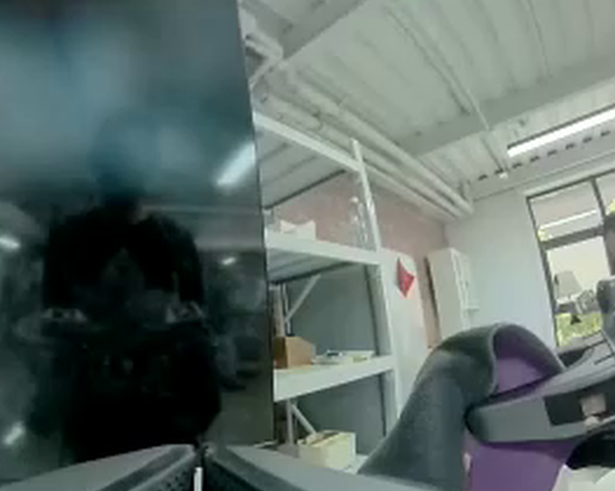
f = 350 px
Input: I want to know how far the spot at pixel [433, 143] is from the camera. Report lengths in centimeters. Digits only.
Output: 369.9
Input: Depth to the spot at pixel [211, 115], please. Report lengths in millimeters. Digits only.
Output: 505
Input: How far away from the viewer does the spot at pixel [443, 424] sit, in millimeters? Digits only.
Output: 226
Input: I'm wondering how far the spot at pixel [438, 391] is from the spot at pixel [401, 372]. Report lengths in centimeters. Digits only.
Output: 148.1
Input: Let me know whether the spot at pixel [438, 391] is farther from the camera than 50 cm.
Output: No.
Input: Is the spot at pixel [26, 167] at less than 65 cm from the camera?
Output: Yes.
